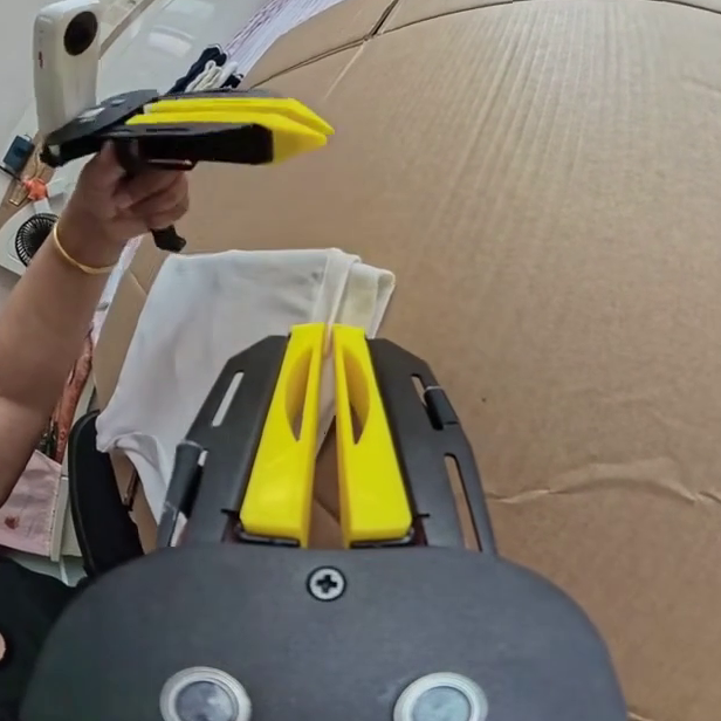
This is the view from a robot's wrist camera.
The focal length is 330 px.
the spot at (229, 304) range from camera (cm) = 32.9
the spot at (402, 267) farther than the spot at (575, 261) by (cm) = 7.3
farther from lens, the spot at (190, 296) or the spot at (485, 190) = spot at (190, 296)
